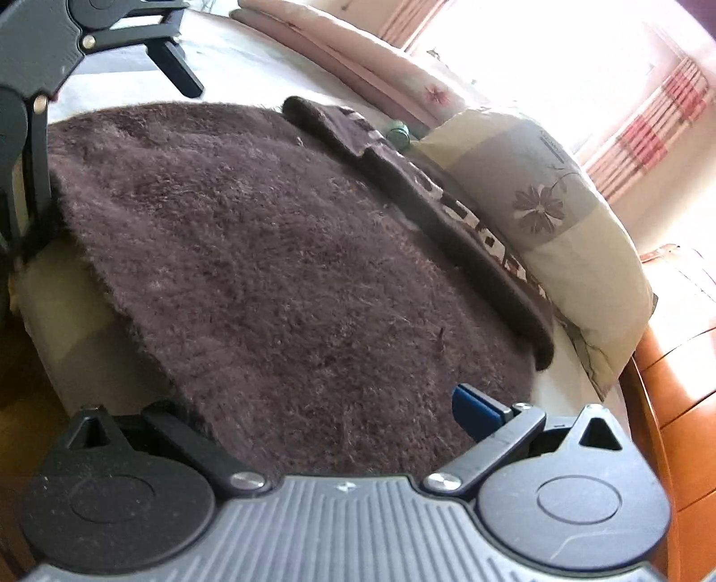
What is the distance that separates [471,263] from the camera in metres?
0.350

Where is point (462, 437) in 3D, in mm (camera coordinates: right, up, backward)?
(76, -88, -197)

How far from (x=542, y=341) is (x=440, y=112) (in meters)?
0.735

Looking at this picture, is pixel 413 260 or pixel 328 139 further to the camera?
pixel 328 139

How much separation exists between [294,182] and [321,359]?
6.52 inches

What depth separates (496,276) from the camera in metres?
0.344

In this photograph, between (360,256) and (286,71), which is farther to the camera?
(286,71)

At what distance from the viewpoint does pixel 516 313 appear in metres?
0.336

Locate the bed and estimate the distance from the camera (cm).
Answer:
(125, 85), 25.4 cm

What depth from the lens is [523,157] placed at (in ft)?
1.913

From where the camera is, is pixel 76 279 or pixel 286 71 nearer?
pixel 76 279

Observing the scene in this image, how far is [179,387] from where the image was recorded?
4.61 inches

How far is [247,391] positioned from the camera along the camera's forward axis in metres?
0.136

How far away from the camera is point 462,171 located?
0.629 meters

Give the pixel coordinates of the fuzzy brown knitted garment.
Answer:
(470,224)

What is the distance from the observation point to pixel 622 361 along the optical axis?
1.753ft

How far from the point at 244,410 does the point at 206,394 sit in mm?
18

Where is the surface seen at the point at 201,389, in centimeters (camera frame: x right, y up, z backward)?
(-5.9, -3.5, -12.2)

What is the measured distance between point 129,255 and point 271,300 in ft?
0.264
